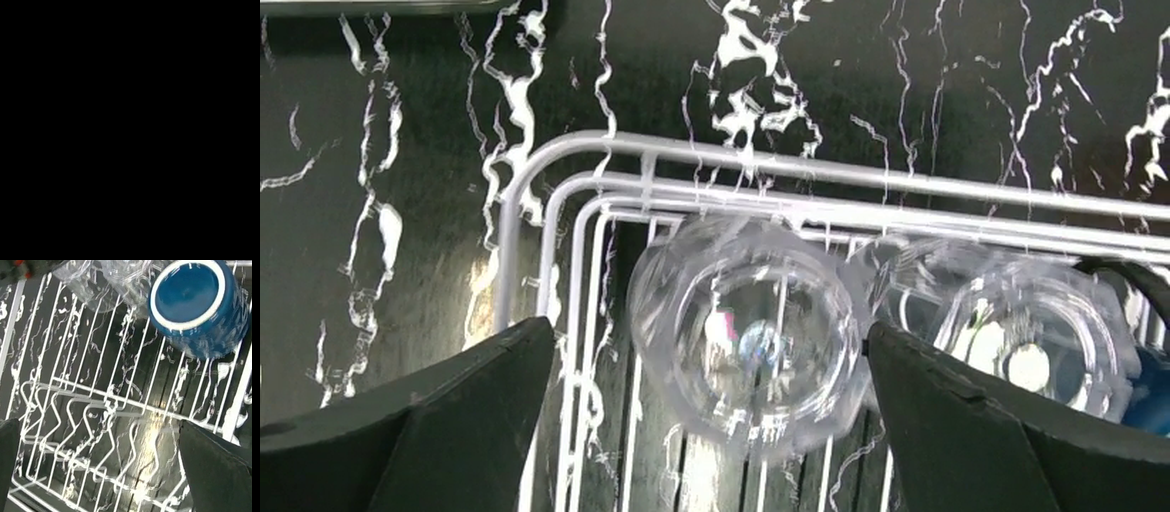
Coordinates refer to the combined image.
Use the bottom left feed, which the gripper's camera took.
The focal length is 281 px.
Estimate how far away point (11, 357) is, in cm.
54.4
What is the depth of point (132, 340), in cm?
40.9
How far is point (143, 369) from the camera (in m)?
0.396
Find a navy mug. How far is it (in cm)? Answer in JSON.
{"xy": [199, 294], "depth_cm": 25.4}
